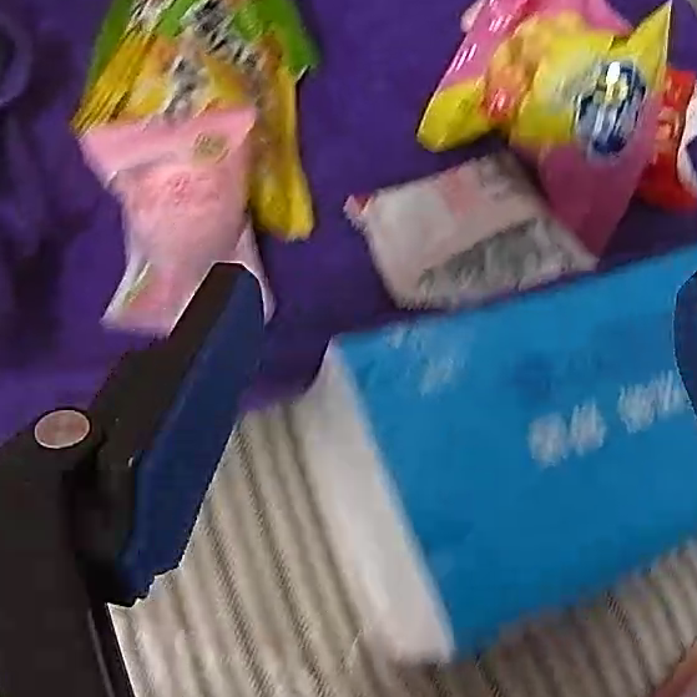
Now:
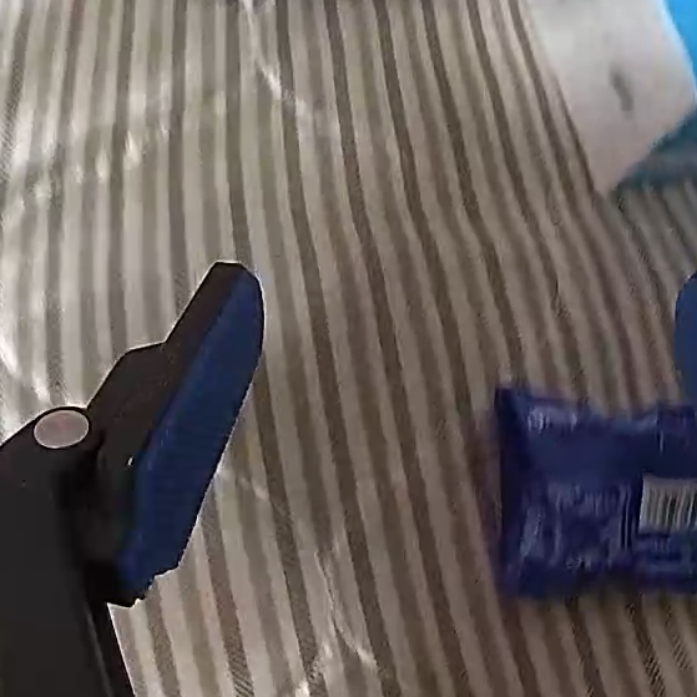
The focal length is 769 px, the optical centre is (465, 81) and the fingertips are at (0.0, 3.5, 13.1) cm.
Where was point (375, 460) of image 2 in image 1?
out of view
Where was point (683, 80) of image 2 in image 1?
[442, 636]
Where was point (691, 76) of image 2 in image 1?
[448, 633]
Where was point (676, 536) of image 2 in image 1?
out of view
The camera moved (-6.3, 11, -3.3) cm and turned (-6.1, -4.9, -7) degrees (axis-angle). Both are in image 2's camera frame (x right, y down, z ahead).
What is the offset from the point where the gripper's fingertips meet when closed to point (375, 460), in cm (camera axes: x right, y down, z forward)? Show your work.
Match in image 1: out of view, so can't triangulate
Estimated depth ≈ 16.5 cm
Right of the camera ≈ -2.1 cm
Down from the camera ≈ 8.9 cm
Offset = (right, down, depth) - fingertips = (-2.1, 8.9, 16.5) - (0.0, 3.5, 13.1) = (-2.1, 5.4, 3.4) cm
Between the fingers? no
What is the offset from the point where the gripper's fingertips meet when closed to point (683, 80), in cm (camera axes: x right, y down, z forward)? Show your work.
Match in image 1: (442, 636)
Lens distortion: too large to triangulate
Estimated depth ≈ 19.0 cm
Right of the camera ≈ 5.6 cm
Down from the camera ≈ 0.0 cm
Offset = (right, down, depth) - fingertips = (5.6, 0.0, 19.0) - (0.0, 3.5, 13.1) = (5.6, -3.5, 5.9) cm
Between the fingers? no
